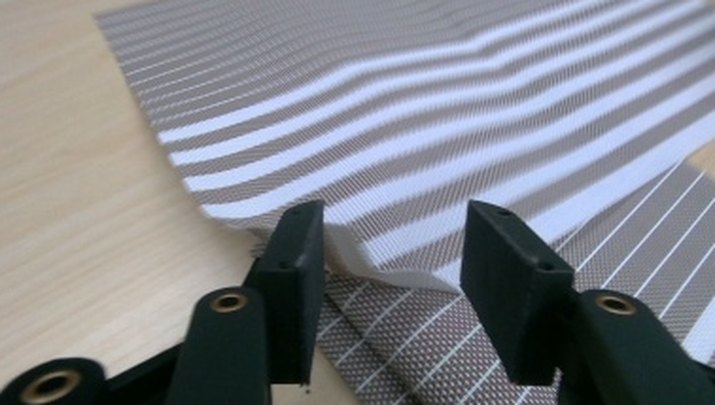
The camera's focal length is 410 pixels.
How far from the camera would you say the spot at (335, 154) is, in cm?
23.1cm.
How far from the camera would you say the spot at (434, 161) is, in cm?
23.2cm.
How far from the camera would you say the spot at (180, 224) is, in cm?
20.1cm.
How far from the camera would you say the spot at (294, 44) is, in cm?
28.5cm.
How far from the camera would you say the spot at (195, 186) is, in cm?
21.4cm.
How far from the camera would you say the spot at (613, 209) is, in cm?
22.1cm.
